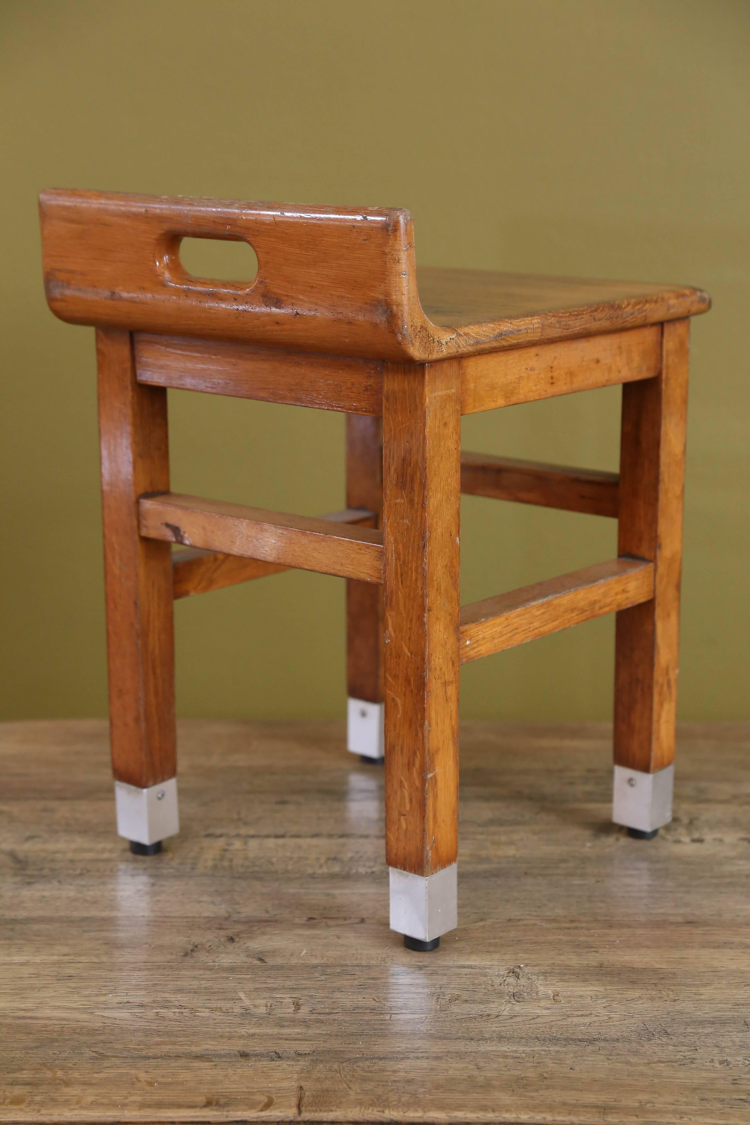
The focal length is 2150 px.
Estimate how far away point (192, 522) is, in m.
1.468
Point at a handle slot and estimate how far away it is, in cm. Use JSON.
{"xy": [216, 261], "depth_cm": 192.0}
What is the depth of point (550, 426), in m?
1.937
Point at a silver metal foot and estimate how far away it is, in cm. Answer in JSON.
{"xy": [424, 902], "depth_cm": 139.5}
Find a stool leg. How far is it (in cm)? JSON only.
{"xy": [419, 644], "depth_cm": 134.9}
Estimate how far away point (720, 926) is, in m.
1.443
